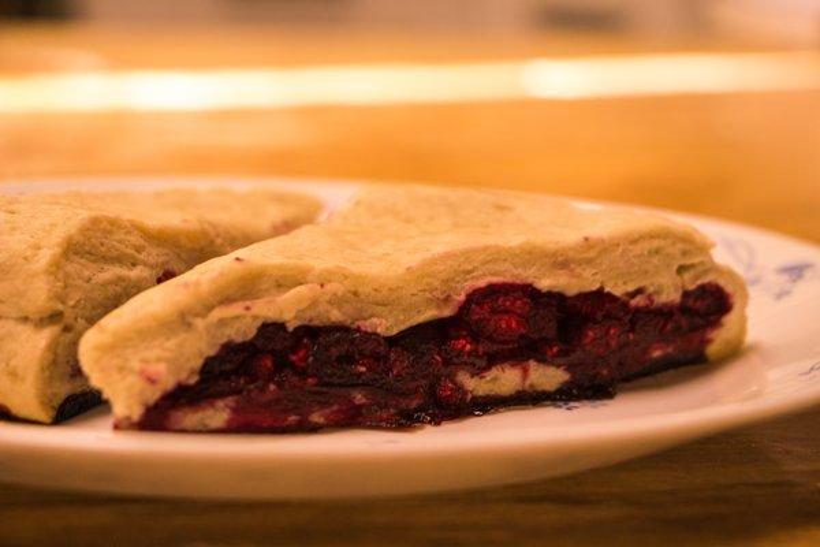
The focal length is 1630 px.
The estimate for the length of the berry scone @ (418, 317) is 110mm.
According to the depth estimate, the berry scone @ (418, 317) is 268mm from the camera.
